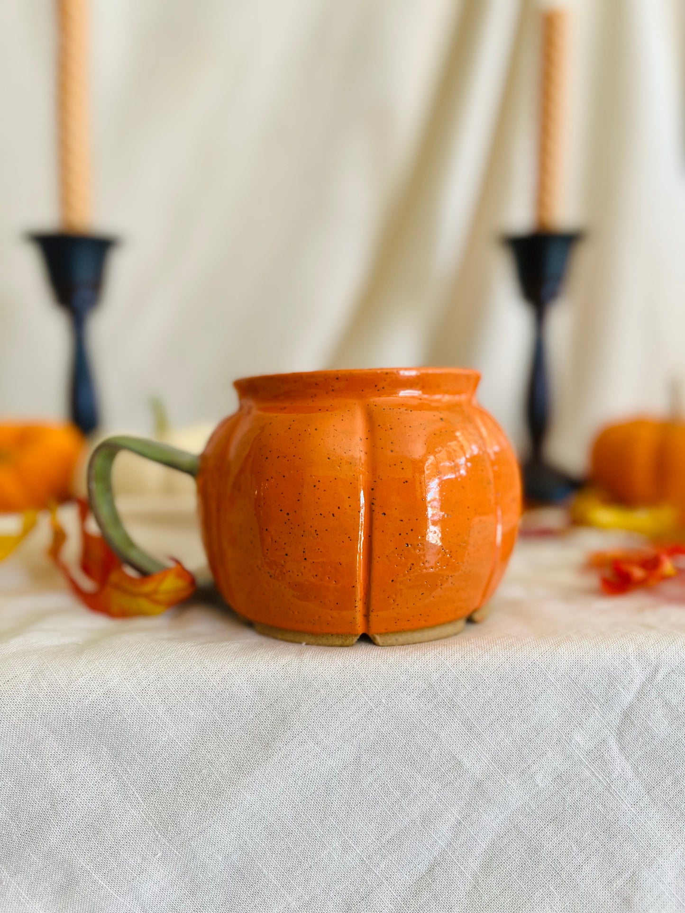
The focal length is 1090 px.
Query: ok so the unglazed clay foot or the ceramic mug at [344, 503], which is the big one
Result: The ceramic mug is the larger one.
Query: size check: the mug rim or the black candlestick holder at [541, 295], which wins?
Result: That would be the black candlestick holder.
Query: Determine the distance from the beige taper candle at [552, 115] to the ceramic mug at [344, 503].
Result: Close to 36.0 cm.
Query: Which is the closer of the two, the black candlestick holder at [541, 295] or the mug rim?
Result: the mug rim
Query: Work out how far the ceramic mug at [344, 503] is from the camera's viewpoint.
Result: 31.2 cm or so.
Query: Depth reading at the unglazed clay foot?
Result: It's 32.5 cm away.
